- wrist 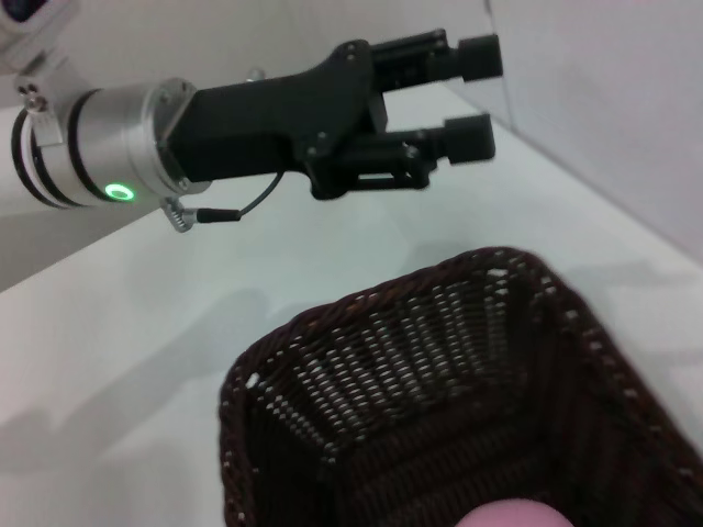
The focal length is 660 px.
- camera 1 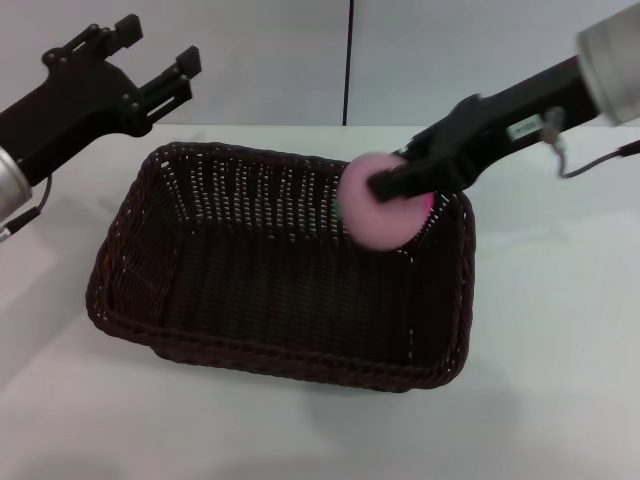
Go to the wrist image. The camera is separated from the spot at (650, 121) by 57.9 centimeters.
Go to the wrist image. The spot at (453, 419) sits 58.4 centimeters from the camera.
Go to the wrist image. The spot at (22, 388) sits 76.8 centimeters from the camera.
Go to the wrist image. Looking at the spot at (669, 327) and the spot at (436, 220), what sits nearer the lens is the spot at (669, 327).
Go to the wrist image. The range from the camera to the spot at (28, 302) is 88.3 centimeters.
